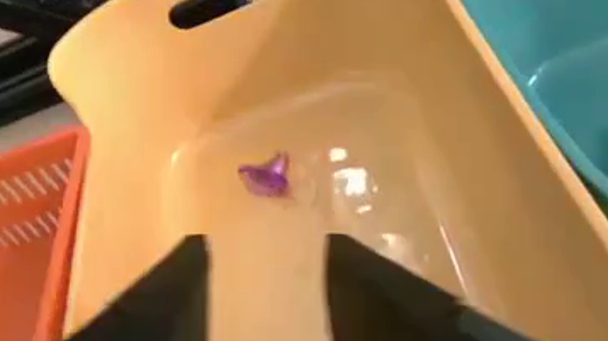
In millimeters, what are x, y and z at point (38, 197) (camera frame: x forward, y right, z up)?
(235, -121, -12)

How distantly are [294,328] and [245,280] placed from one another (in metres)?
0.029

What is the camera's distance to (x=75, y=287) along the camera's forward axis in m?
0.171

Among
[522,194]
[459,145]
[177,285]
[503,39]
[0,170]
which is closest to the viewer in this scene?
[177,285]

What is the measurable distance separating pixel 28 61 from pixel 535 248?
1.108 ft

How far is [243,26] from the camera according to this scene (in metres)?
0.232

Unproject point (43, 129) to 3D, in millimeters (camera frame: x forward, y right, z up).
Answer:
(324, -163, 26)

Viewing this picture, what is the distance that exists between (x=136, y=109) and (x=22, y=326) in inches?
4.42

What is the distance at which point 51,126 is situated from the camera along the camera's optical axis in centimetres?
32.4

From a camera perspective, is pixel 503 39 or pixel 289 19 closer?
pixel 503 39

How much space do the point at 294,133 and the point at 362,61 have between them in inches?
1.65

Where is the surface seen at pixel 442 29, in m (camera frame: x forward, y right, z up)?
(0.159, 0.038, 0.039)

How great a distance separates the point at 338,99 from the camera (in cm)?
24.8

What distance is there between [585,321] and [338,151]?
131 millimetres

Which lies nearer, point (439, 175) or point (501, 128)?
point (501, 128)

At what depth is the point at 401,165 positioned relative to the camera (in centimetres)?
21.9

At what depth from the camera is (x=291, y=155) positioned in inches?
9.43

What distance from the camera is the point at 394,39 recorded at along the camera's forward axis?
8.85 inches

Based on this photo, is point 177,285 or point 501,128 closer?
point 177,285

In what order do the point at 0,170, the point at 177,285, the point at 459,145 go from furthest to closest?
1. the point at 0,170
2. the point at 459,145
3. the point at 177,285

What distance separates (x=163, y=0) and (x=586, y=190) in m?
0.174

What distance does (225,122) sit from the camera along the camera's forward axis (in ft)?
0.847

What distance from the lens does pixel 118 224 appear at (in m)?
0.206
